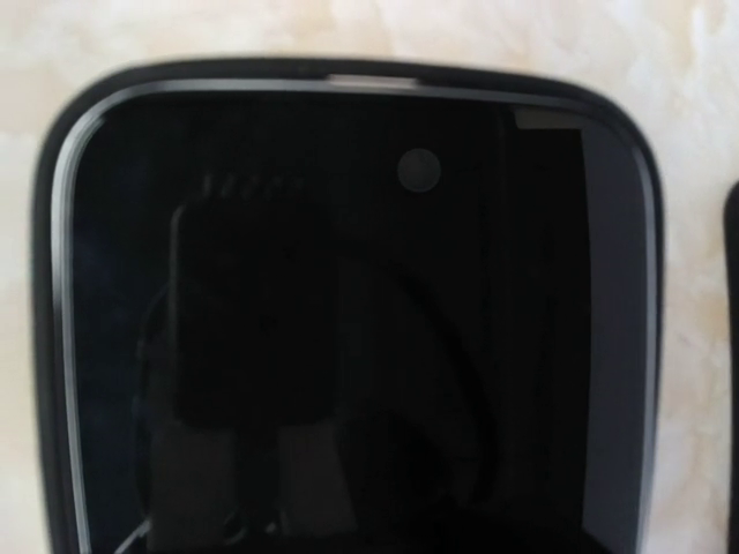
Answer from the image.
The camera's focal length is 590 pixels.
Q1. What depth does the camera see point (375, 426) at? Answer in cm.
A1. Roughly 11.5cm

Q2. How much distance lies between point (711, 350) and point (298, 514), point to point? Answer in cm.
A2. Roughly 11.5cm

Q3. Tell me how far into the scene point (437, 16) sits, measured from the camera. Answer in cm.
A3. Roughly 12.0cm

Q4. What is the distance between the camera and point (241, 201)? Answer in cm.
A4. Roughly 10.9cm

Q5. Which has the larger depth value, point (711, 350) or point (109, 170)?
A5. Point (711, 350)

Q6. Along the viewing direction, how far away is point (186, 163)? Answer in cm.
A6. Roughly 10.6cm

